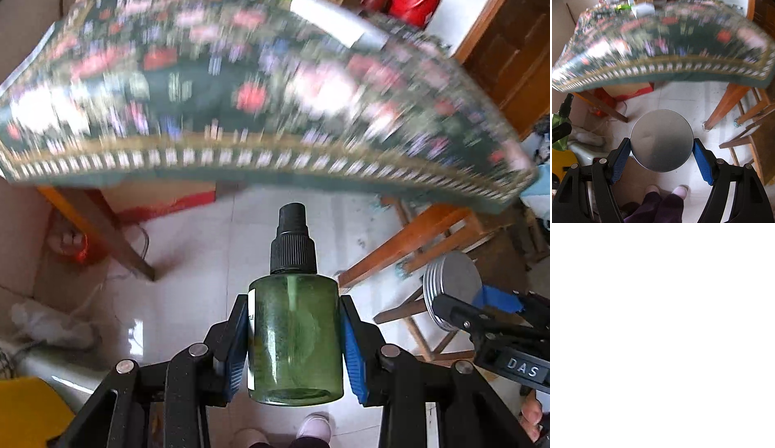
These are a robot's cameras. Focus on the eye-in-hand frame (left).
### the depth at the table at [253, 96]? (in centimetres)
16.9cm.

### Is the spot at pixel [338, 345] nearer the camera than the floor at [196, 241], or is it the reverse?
The spot at pixel [338, 345].

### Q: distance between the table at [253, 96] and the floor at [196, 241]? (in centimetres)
75.5cm.

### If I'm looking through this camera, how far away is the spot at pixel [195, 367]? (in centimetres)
6.7cm.

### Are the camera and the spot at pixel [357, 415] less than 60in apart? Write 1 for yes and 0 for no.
1

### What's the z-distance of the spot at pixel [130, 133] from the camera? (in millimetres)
190mm.

